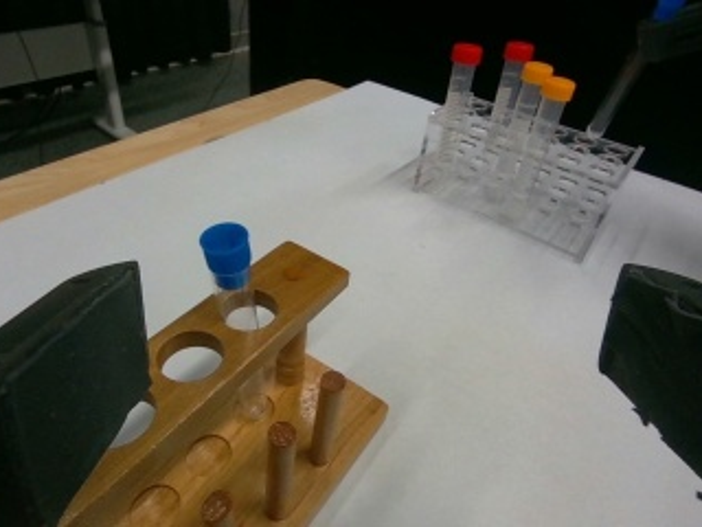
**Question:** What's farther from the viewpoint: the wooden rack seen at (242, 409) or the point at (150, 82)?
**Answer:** The point at (150, 82)

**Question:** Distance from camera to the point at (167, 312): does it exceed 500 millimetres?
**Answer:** No

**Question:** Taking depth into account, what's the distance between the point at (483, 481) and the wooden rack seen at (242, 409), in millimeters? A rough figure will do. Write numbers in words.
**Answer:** One hundred twenty millimetres

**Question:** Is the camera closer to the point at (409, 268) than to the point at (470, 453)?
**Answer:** No

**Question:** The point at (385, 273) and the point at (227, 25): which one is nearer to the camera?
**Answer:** The point at (385, 273)

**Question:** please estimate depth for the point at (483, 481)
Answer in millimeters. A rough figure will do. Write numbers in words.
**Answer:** Two hundred thirty-one millimetres

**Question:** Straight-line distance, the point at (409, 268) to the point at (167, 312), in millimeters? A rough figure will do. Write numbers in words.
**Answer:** One hundred sixty-nine millimetres

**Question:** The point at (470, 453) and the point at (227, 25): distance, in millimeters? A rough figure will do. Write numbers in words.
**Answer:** Two thousand six hundred sixty millimetres

